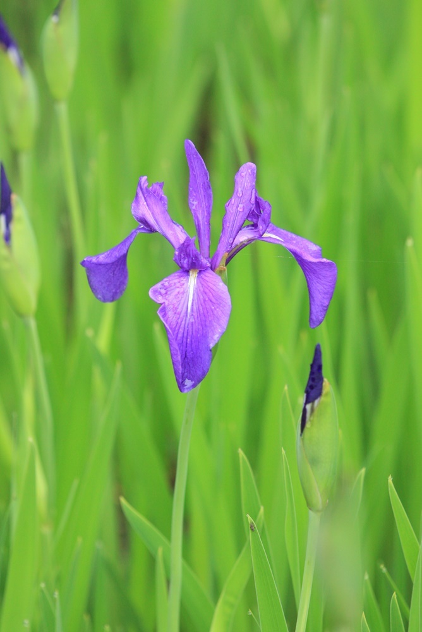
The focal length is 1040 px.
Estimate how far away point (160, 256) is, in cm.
72.1
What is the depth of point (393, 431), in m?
0.58
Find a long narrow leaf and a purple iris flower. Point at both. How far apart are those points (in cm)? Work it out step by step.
Long narrow leaf: pixel (189, 577), depth ≈ 49.1 cm
Purple iris flower: pixel (201, 271), depth ≈ 38.7 cm
Difference in the image plane ≈ 14.0 cm
Depth difference = 49.1 − 38.7 = 10.4 cm
Distance = √(difference in the image plane² + depth difference²) = √(14.0² + 10.4²) = 17.4 cm
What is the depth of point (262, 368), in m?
0.68
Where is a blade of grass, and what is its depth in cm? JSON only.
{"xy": [291, 532], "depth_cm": 45.2}
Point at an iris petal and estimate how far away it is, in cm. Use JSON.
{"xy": [192, 321], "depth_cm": 37.0}
